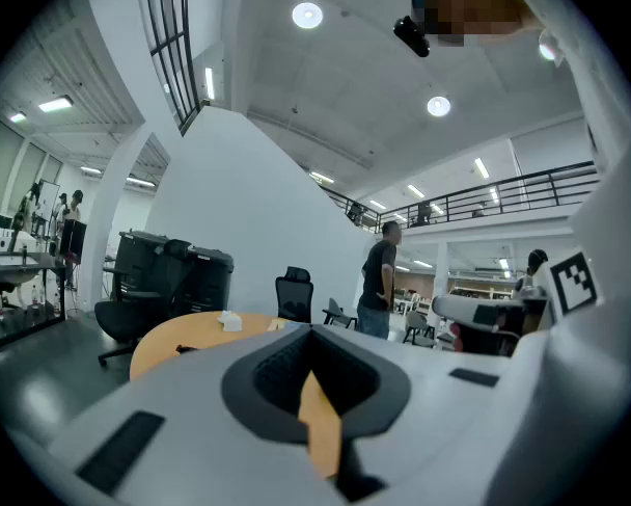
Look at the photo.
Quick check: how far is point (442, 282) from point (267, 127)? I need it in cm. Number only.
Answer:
698
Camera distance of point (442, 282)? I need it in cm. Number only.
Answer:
280
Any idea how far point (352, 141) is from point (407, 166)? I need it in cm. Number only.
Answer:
206
